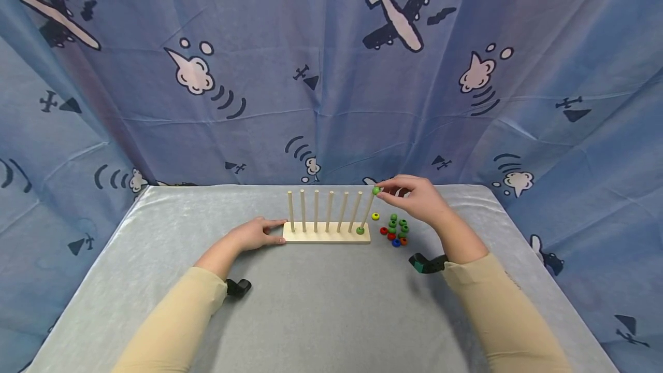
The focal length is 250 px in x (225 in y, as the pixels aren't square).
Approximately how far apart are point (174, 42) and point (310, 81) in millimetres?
254

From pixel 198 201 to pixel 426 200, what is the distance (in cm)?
57.1

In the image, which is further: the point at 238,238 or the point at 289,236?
the point at 289,236

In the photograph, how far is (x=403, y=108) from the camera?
566 mm

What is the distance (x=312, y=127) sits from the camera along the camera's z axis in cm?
60.4

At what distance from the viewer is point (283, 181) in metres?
0.724

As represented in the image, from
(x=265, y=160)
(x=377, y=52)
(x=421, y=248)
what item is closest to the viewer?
(x=377, y=52)

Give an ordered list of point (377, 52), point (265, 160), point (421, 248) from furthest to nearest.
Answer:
point (265, 160)
point (421, 248)
point (377, 52)

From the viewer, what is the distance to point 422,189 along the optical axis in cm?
41.9

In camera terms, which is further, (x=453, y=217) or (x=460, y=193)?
(x=460, y=193)

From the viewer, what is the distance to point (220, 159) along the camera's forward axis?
2.055 ft

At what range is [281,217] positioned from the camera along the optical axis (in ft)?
2.002

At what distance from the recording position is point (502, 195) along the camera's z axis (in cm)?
72.3

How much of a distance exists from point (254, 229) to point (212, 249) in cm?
9.6

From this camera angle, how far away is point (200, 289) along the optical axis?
1.236ft

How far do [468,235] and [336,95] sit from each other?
38.3 cm

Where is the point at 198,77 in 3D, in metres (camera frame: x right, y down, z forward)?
(-0.238, -0.235, 0.481)

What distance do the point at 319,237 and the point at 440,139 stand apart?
1.370ft

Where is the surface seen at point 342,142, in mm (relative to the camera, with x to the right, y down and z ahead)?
(55, -124, 623)

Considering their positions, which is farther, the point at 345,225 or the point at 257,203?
the point at 257,203

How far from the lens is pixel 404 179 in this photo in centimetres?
44.0

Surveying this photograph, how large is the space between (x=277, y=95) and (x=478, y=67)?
43.1cm

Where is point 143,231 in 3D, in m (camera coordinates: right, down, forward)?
(-0.427, 0.118, 0.598)
